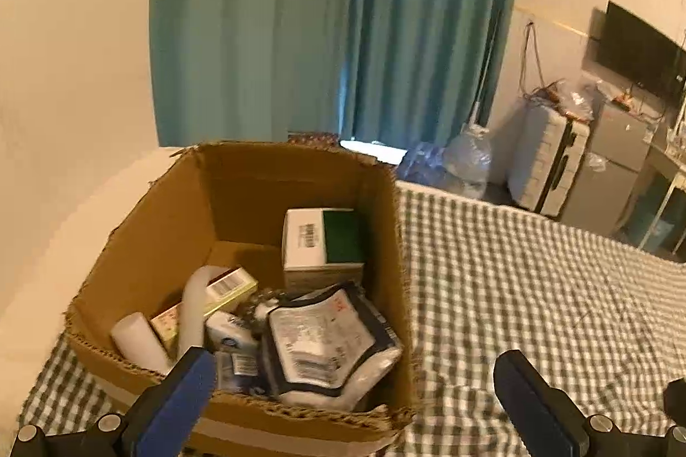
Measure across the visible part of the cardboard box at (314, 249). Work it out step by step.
Physical size ≈ 7.6 cm
Opposite edges: (283, 251), (362, 247)
Size in pixels = √((362 − 283)² + (251 − 247)²) = 79 px
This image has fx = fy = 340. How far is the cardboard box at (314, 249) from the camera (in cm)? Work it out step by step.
Depth = focal length × physical size / size in pixels = 340 × 7.6 / 79 = 32.7 cm
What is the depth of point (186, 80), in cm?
67.3
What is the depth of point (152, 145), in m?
0.570
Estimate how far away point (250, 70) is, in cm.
92.0
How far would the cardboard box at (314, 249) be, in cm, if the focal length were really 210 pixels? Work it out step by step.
Depth = focal length × physical size / size in pixels = 210 × 7.6 / 79 = 20.2 cm
